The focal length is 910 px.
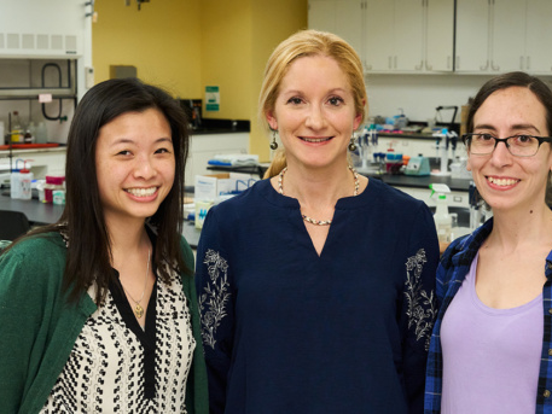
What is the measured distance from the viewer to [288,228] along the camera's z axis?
1897mm

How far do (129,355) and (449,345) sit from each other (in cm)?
62

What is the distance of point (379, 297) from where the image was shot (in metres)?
1.82

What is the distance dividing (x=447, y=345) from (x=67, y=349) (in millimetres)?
724

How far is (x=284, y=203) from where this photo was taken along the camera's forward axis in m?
1.93

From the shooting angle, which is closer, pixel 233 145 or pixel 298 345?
pixel 298 345

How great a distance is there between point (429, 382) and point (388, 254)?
0.27m

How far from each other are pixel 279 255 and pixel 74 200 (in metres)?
0.42

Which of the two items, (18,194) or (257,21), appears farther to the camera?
(257,21)

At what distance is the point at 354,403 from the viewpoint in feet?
5.96

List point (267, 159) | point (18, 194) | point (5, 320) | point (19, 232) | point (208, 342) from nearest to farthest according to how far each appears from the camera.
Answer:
point (5, 320), point (208, 342), point (19, 232), point (18, 194), point (267, 159)

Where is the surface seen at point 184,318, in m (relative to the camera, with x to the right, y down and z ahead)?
(-0.19, 0.22, 1.85)

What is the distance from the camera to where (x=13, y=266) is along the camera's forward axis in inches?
64.5

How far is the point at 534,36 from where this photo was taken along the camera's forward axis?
8.83m

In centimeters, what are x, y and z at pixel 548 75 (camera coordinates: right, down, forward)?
(273, -132, 900)

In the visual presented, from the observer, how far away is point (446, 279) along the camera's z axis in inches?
75.2

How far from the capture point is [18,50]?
801cm

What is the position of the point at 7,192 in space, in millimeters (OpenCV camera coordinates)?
(-1771, -96, 6108)

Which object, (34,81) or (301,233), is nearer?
(301,233)

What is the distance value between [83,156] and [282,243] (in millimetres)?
439

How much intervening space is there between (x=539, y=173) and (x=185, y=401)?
2.80ft

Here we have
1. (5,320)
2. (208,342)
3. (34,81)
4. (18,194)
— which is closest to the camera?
(5,320)

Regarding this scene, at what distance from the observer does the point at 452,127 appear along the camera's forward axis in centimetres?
968
